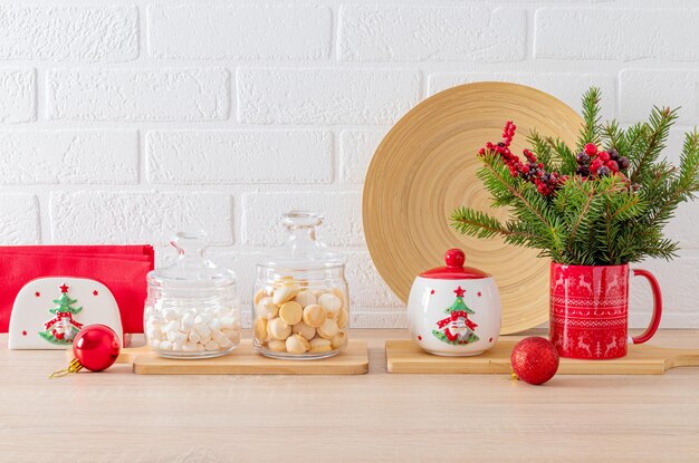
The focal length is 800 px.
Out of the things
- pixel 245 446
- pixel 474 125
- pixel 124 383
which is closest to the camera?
pixel 245 446

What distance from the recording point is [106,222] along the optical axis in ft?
4.45

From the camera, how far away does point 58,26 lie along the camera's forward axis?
1332 mm

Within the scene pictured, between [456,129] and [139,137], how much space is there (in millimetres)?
529

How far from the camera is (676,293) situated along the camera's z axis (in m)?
1.35

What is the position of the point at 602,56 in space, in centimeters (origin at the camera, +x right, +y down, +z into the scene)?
(42, -29, 132)

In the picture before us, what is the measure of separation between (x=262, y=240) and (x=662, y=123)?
0.65 m

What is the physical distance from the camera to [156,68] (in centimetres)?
134

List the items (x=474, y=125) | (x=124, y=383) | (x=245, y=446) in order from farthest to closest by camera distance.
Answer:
(x=474, y=125) → (x=124, y=383) → (x=245, y=446)

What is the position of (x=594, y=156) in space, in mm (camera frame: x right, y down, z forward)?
(320, -98, 1047)

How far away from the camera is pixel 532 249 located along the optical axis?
1317 mm

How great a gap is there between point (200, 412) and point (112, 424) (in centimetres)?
10

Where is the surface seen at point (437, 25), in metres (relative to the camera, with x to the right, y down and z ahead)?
(0.14, -0.34, 1.32)

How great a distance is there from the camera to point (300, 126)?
1.34 m

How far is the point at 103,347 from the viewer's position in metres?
1.04

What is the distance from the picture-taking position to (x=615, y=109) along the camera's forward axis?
133 cm

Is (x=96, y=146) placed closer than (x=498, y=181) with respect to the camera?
No

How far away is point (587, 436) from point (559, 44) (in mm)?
740

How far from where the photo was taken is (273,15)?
1326 mm

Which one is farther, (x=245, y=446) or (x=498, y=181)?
(x=498, y=181)

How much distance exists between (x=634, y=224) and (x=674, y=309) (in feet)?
1.20

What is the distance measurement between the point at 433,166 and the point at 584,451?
0.64m

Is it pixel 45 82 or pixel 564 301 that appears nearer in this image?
pixel 564 301
